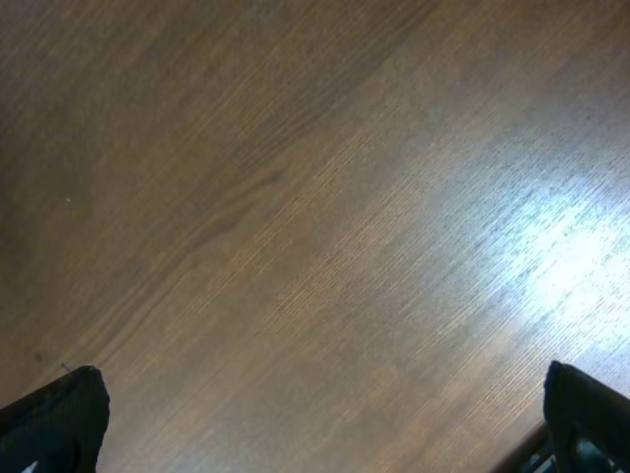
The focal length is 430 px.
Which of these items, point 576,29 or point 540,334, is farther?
point 540,334

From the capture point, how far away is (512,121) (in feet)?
1.08

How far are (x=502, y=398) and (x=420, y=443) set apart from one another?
79 mm

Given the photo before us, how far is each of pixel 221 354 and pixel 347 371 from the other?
0.343 feet

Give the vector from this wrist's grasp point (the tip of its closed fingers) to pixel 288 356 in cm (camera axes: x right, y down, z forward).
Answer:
(-2.1, 6.4, 25.4)

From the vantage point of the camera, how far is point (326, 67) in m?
0.32

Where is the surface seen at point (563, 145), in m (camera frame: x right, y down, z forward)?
(0.195, -0.071, 0.333)

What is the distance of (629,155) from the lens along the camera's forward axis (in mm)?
336

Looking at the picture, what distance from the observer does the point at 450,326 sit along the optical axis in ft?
1.15

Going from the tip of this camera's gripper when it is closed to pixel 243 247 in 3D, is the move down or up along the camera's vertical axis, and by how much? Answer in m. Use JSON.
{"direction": "up", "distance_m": 0.026}

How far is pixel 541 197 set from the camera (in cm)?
33.9

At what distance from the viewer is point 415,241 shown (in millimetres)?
340

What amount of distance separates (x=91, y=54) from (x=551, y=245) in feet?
1.26

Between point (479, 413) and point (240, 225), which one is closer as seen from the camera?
point (240, 225)

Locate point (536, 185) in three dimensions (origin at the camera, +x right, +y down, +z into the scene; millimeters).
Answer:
(175, -40, 337)

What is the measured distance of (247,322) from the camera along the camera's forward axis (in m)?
0.34

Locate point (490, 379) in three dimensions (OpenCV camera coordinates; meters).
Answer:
(0.148, 0.120, 0.359)

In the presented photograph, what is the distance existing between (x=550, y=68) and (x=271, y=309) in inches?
11.23

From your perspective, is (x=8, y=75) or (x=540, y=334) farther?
(x=540, y=334)

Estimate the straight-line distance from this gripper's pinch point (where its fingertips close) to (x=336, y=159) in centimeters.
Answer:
25.1

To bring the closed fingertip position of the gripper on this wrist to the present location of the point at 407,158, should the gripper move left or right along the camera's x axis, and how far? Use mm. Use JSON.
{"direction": "right", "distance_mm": 73}

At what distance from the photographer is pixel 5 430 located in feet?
0.21

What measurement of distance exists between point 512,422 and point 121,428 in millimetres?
332

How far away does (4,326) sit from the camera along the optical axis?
0.34 meters

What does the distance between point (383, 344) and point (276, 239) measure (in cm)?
12.4
